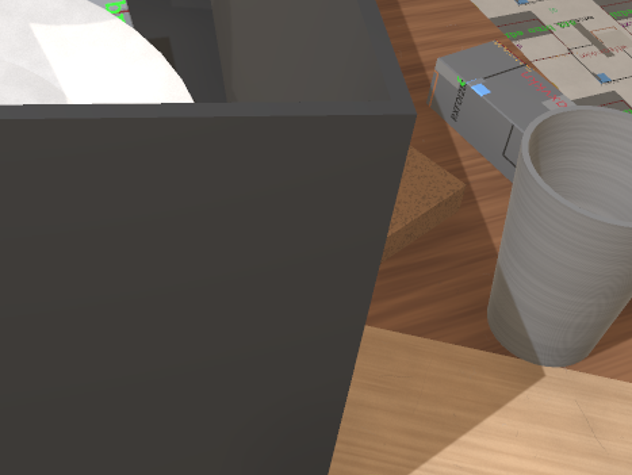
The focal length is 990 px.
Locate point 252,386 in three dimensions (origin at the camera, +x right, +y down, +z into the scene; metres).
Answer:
(-0.020, 0.047, 0.314)

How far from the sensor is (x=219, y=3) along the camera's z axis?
0.61m

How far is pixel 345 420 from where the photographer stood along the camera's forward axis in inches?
17.45

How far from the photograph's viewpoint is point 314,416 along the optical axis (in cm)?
33.2

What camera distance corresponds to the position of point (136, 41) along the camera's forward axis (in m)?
0.51

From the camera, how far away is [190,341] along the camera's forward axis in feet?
0.96

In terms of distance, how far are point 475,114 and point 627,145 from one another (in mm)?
136

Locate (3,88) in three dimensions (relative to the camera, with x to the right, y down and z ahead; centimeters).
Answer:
(-15.4, -7.3, 48.4)

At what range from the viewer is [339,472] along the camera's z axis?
16.68 inches

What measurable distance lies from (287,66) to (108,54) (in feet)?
0.50

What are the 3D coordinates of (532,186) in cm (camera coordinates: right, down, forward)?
(8.9, -2.1, 41.4)

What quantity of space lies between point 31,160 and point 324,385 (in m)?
0.13

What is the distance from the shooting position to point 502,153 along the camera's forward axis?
0.57 m

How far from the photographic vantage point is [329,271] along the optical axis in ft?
0.92

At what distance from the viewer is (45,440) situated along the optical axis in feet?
1.04
